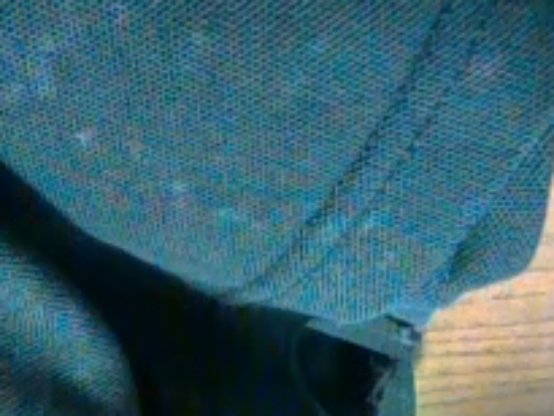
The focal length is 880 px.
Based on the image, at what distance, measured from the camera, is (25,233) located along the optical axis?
141mm

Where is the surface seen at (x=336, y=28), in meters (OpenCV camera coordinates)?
(0.007, -0.024, 0.119)

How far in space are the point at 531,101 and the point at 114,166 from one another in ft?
0.187

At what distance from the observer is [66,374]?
0.508 ft

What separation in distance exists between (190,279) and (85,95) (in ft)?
0.146

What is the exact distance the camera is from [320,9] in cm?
11.7

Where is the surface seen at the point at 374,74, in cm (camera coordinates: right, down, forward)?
(1.2, -1.8, 12.2)

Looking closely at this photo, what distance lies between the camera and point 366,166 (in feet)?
0.425

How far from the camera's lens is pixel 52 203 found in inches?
5.32

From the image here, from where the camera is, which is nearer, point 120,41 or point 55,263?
point 120,41

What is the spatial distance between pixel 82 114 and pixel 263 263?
0.129 feet

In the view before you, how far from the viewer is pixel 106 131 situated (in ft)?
0.401

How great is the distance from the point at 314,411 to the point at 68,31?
94mm

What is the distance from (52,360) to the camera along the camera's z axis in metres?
0.153

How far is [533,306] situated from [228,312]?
0.266 ft

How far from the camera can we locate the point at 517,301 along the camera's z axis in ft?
0.705

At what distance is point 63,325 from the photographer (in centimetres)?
14.9

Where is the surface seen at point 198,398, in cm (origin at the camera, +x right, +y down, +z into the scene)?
(-1.5, 3.7, 17.0)

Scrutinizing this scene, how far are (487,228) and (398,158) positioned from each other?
0.020m
